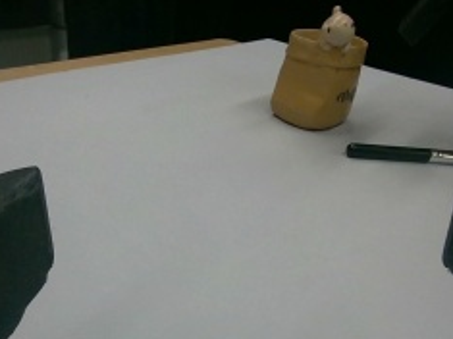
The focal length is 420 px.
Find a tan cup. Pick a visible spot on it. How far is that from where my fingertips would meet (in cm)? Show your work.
Where the fingertips would meet: at (255, 207), depth ≈ 11.2 cm
Tan cup: at (319, 78), depth ≈ 37.3 cm
Ahead = object depth - fingertip depth = 37.3 - 11.2 = 26.1 cm
Right of the fingertips ≈ 8.0 cm
Down from the fingertips ≈ -11.2 cm
Straight-line distance = sqrt(ahead^2 + right^2 + down^2) = sqrt(26.1^2 + 8.0^2 + (-11.2)^2) = 29.5 cm
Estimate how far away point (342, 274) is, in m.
0.23
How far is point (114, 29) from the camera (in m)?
1.96
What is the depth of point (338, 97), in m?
0.38
